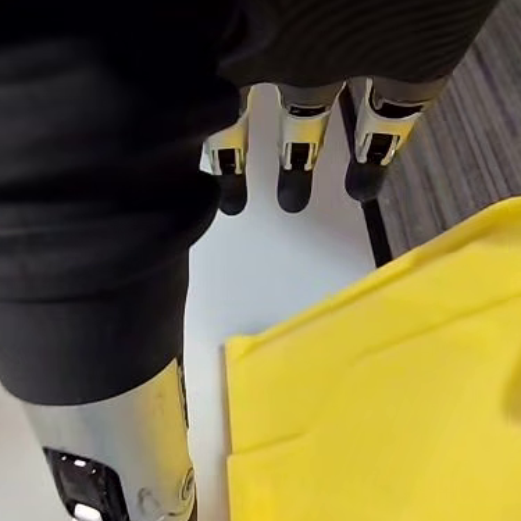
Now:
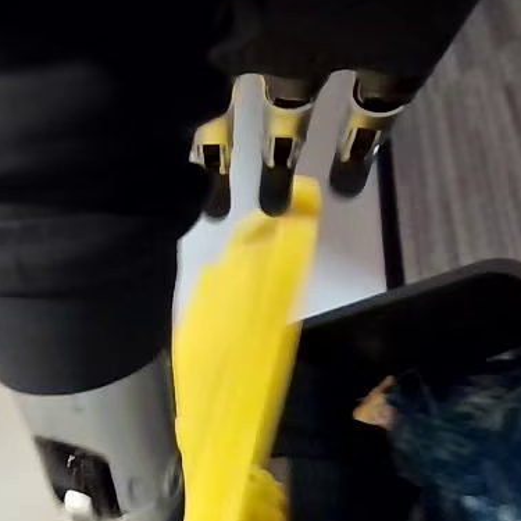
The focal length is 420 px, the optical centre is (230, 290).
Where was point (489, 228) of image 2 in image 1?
[476, 190]
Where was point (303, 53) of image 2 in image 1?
on the gripper
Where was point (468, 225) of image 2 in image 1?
[453, 189]
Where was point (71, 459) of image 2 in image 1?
on the gripper
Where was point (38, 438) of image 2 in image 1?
on the gripper
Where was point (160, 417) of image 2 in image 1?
on the gripper
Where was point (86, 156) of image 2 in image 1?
on the gripper
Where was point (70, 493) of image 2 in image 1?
on the gripper
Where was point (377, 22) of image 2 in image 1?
on the gripper
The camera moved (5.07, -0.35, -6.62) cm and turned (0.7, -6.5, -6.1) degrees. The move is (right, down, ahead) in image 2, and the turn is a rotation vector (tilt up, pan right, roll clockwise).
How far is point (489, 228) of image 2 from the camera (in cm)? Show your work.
Same point in image 1: (476, 190)
Lens distortion: small
Without the rotation = (476, 190) rotated by (-0.7, 6.5, 6.1) degrees = (554, 219)
Shift in x = 554 − 489 = 65 px
Pixels from centre = 554 − 230 = 324 px
Depth = (focal length × move right − pixels from centre × move ahead) / shift = (420 × 5.07 − 324 × (-6.62)) / 65 = (2129.4 − (-2144.88)) / 65 = 4274.28 / 65 = 65.8 cm
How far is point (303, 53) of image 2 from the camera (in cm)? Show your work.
Same point in image 1: it moves with the camera, so can't triangulate
Depth ≈ 7.4 cm
